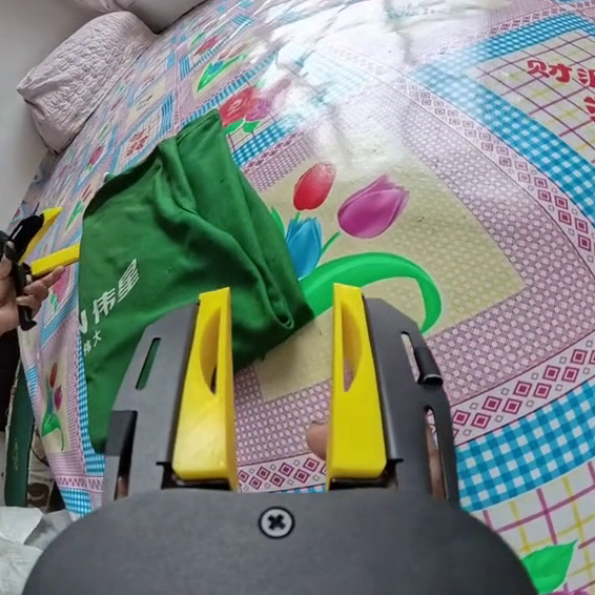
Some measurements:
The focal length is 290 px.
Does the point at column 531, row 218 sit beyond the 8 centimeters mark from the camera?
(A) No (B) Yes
(B) Yes

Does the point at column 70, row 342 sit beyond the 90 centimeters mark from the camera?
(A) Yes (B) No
(B) No

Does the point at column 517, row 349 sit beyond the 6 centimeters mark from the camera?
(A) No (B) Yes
(B) Yes

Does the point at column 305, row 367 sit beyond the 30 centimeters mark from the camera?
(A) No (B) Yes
(A) No

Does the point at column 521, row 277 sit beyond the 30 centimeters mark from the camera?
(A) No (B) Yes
(A) No

